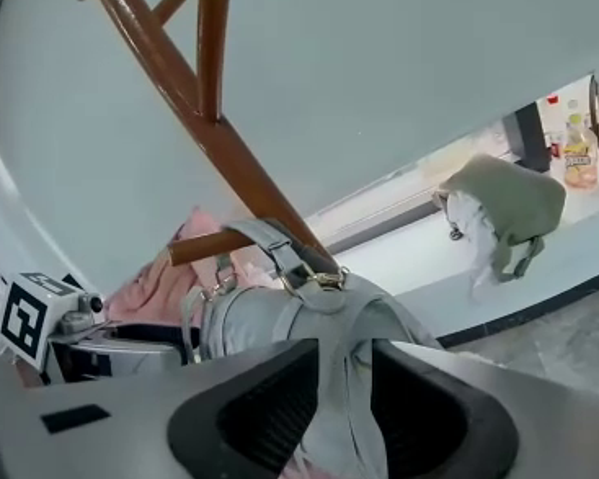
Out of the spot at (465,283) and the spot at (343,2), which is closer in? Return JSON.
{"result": "spot at (343,2)"}
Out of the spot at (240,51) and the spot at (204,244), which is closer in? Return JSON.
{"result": "spot at (204,244)"}
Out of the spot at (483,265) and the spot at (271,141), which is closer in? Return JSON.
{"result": "spot at (483,265)"}
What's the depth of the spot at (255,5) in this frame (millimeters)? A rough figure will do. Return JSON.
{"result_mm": 451}
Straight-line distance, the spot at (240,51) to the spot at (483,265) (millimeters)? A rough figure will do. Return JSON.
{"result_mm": 792}
